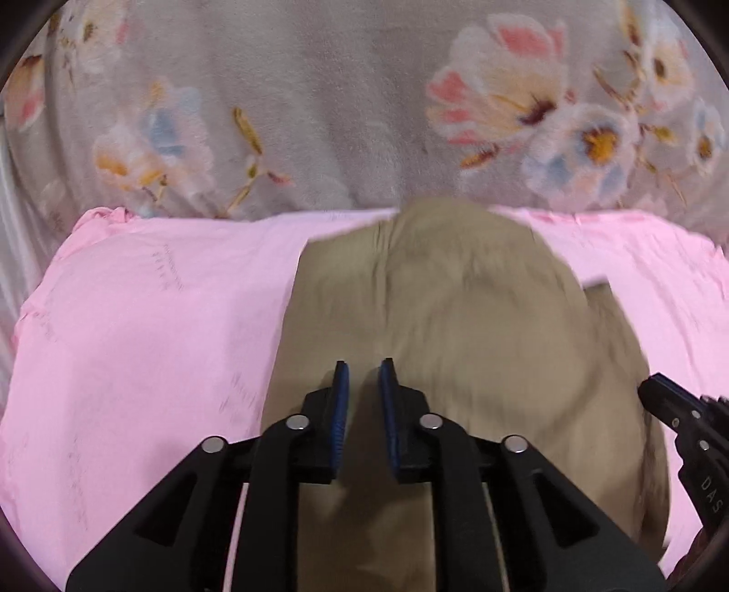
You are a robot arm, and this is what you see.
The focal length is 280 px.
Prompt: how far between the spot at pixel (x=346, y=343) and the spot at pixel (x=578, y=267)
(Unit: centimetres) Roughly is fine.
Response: 29 cm

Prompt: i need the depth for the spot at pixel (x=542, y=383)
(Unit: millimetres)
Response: 112 mm

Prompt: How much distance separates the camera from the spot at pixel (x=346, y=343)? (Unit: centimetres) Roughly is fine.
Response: 14 cm

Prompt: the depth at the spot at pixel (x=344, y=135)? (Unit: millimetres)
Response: 282 mm

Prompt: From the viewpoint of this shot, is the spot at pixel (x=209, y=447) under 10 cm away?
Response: yes

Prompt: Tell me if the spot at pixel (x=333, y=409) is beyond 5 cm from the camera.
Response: yes

